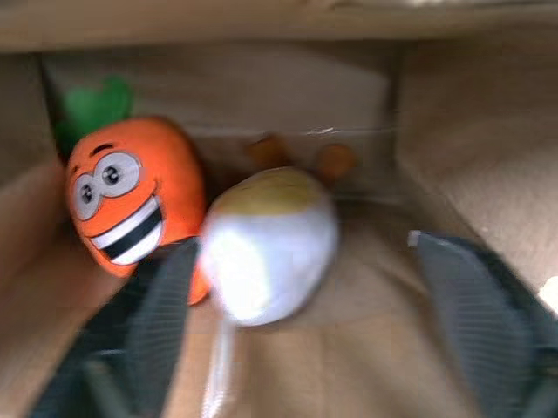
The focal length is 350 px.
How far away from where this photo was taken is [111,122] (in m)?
0.20

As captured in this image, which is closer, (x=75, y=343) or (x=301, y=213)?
(x=75, y=343)

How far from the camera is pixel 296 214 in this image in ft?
0.53

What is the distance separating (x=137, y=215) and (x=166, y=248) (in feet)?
0.31

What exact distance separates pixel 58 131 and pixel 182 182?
0.291ft

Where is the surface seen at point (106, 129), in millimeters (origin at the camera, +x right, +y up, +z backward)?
(-94, 45, -192)

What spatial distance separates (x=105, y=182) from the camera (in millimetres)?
178

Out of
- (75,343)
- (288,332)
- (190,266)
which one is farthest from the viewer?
(288,332)

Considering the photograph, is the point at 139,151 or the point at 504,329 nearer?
the point at 504,329

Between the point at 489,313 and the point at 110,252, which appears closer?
the point at 489,313

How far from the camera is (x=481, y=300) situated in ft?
0.25

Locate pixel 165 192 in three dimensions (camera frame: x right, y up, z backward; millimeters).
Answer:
(-57, 9, -180)

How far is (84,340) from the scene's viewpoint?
0.06 meters

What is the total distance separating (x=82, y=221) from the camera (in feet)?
0.59

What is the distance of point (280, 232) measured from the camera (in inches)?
6.17

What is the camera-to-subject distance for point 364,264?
18.6 cm

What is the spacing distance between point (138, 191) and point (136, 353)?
12.6 cm

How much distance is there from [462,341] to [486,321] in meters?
0.01

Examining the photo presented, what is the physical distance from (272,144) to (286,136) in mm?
10

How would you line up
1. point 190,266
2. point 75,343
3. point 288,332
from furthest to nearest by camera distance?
point 288,332 → point 190,266 → point 75,343

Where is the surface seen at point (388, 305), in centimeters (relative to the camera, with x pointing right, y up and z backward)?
(5.6, -4.7, -16.7)

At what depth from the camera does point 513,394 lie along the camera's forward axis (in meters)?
0.07

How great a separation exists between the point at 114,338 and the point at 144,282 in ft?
0.05
